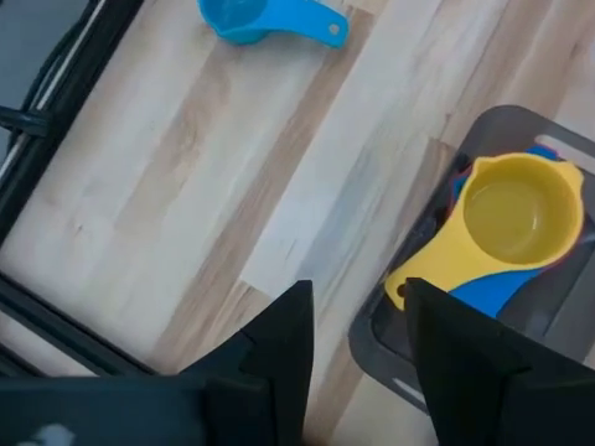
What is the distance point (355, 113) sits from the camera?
35.5 cm

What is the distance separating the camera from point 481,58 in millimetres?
341

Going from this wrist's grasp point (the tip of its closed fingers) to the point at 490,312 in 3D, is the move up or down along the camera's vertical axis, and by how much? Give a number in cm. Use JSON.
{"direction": "down", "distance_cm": 4.1}

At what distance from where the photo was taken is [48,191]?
40.1cm

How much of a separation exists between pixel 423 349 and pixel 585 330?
0.936 feet

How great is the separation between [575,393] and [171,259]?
1.165ft

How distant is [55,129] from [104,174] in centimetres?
6.5

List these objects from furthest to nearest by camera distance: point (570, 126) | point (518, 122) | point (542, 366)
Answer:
1. point (570, 126)
2. point (518, 122)
3. point (542, 366)

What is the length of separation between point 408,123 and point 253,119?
5.50 inches

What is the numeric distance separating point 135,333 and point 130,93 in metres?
0.229

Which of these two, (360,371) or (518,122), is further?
(360,371)

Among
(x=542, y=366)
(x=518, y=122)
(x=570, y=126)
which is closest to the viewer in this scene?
(x=542, y=366)

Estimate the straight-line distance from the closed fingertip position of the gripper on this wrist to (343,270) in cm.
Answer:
23.0

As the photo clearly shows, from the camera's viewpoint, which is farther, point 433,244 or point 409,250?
point 409,250

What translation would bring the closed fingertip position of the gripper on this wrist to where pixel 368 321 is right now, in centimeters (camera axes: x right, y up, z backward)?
(4.2, -6.0, -21.6)

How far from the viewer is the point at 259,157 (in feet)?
1.201

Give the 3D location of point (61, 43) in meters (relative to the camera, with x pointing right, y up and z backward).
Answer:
(-0.234, 0.178, -0.412)

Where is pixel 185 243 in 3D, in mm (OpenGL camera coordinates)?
(-100, -18, -367)

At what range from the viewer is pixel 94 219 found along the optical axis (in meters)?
0.388

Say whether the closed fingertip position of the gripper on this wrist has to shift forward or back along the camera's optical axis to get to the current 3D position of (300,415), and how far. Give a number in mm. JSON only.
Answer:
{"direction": "back", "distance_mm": 26}

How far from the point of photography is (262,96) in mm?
375

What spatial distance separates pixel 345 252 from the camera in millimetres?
338

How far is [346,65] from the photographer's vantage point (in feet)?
1.194

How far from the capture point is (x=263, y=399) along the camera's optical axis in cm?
5.3

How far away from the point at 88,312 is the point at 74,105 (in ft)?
0.658

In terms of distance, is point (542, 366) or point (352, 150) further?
point (352, 150)

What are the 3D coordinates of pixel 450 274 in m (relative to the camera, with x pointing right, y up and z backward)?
(0.102, -0.034, -0.261)
